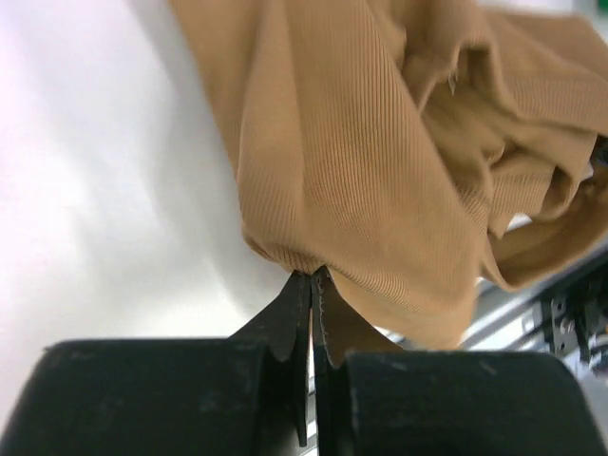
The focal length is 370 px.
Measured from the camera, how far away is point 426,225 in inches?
6.33

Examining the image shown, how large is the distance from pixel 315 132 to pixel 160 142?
2.75 inches

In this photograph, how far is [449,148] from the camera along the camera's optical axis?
0.625ft

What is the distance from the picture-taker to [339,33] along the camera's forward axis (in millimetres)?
145

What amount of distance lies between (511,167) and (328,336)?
17.1cm

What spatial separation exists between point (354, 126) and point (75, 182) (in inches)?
4.61

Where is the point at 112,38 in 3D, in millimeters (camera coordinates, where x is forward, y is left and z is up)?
(149, 80, 77)

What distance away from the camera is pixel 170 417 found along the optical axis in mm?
30

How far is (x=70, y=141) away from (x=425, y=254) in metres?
0.155

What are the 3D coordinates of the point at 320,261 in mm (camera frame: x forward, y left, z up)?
(145, -5, -13)

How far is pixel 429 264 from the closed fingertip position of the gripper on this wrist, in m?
0.055

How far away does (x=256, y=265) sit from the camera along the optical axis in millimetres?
194

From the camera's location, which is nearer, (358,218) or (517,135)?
(358,218)

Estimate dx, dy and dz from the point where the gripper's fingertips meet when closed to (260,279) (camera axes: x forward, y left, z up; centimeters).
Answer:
(4.7, 2.6, -0.8)

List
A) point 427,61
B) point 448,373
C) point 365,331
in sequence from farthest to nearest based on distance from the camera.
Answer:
point 427,61 > point 365,331 > point 448,373

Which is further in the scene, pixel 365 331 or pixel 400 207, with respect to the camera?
pixel 400 207

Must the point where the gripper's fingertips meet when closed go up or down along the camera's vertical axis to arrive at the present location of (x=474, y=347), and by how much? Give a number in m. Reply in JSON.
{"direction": "down", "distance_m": 0.072}

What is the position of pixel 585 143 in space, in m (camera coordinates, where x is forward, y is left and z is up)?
(0.196, -0.148, 0.045)

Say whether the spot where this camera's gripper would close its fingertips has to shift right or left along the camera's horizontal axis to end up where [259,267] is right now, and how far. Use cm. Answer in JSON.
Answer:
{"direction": "left", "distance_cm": 2.7}

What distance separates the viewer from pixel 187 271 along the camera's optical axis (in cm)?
17.9

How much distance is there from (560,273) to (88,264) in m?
0.346

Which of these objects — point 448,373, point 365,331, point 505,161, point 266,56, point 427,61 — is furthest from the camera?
point 505,161

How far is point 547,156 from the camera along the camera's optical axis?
198 millimetres

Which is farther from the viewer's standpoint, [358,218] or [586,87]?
[586,87]

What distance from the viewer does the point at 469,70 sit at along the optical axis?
183 millimetres

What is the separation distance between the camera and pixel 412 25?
0.579 feet

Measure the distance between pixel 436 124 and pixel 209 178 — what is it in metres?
0.118
